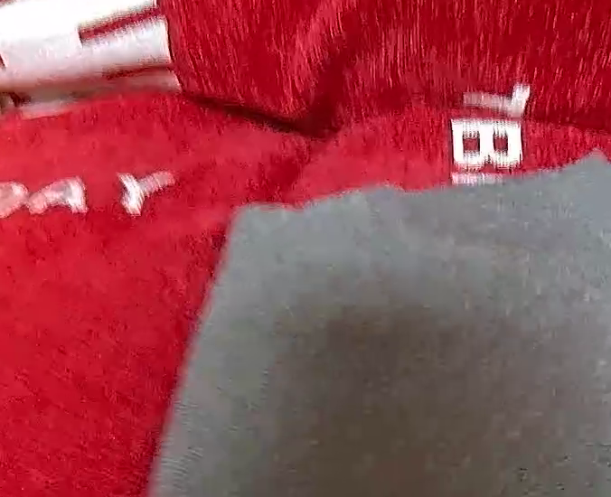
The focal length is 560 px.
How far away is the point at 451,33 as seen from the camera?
226mm

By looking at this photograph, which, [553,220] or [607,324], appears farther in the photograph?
[553,220]

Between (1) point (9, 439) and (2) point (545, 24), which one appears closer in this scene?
(1) point (9, 439)

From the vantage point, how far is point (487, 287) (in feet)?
0.515

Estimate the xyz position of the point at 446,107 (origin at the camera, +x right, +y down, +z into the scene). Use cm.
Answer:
(6.0, -6.5, 24.3)

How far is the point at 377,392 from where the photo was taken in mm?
139

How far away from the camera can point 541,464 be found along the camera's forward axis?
0.117 meters

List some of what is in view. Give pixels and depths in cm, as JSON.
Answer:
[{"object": "grey garment", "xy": [600, 426], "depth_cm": 12.1}]

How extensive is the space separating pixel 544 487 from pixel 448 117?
16.9 cm

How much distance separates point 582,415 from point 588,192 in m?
0.094

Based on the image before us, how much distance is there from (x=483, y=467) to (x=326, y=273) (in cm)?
7.6

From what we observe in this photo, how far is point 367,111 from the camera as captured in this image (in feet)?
0.849

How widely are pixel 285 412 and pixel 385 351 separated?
32 mm

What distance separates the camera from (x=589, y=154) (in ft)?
0.674

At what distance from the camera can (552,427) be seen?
0.123 meters

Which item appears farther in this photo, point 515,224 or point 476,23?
point 476,23

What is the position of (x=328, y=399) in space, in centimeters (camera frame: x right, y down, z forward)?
(0.6, 3.9, 14.0)

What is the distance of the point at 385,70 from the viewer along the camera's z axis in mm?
247
